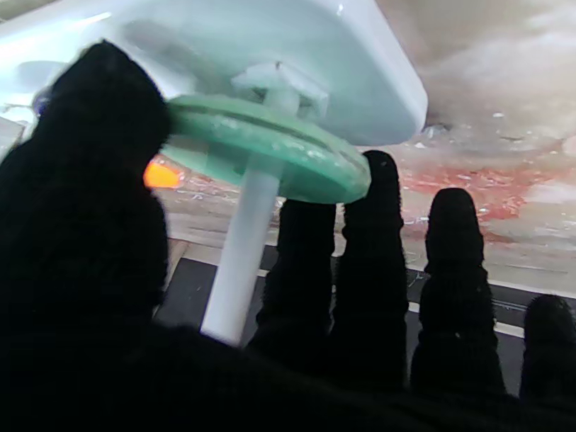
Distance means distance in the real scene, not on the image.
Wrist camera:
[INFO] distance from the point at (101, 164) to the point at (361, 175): 2 in.
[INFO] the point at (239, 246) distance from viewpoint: 4 in.
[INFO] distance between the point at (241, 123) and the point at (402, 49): 2 in.
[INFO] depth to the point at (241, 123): 3 in.
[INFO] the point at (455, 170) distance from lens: 7 in.
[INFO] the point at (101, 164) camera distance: 3 in.
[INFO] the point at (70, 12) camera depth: 4 in.
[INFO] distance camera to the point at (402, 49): 4 in.
